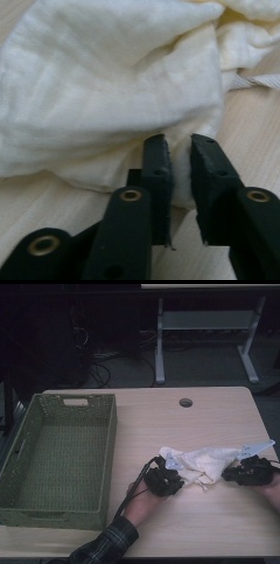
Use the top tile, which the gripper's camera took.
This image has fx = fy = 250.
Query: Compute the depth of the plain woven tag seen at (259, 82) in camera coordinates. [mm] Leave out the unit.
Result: 137
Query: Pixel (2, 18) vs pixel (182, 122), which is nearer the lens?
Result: pixel (182, 122)
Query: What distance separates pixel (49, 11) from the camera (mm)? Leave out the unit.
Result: 81
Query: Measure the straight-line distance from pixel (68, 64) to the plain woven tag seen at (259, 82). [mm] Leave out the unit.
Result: 104
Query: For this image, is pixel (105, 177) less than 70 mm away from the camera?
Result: Nope.
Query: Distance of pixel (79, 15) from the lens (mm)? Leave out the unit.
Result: 82
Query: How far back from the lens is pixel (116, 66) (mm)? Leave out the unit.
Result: 93
